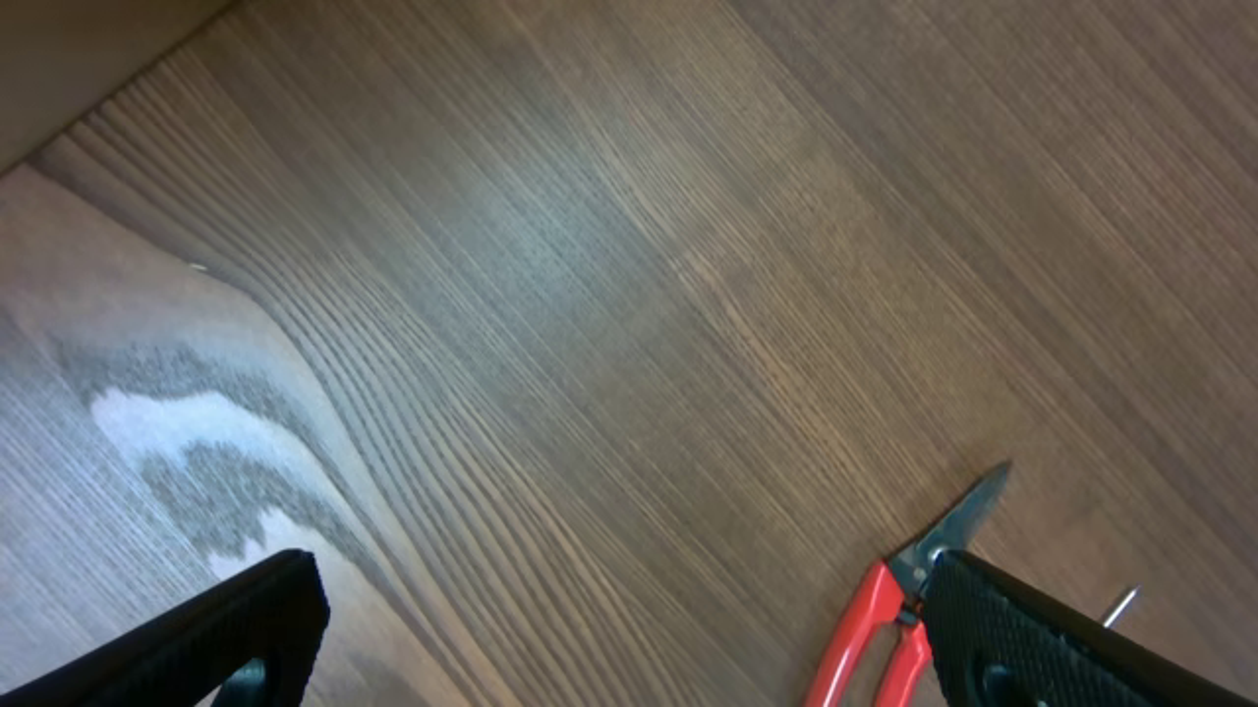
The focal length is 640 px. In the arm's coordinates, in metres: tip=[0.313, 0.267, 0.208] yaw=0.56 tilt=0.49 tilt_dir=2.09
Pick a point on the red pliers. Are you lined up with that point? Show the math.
Red pliers: at (889, 592)
Spot straight below the gripper: (618, 439)
Gap right in the picture ≈ 0.131 m
Gap up in the picture ≈ -0.072 m
Picture right, in the arm's axes = (cos(yaw), sin(yaw)) = (cos(0.56), sin(0.56)) = (0.847, 0.531)
Picture up, in the arm's axes = (-sin(yaw), cos(yaw)) = (-0.531, 0.847)
Move = gap right * picture right + gap up * picture up = 0.131 * (0.847, 0.531) + (-0.072) * (-0.531, 0.847) = (0.149, 0.009) m
New position = tip + move = (0.313, 0.267) + (0.149, 0.009) = (0.462, 0.276) m
Length of the move = sqrt(0.149^2 + 0.009^2) = 0.149 m
Lined up (within 0.02 m)? 0.149 >= 0.02, so no
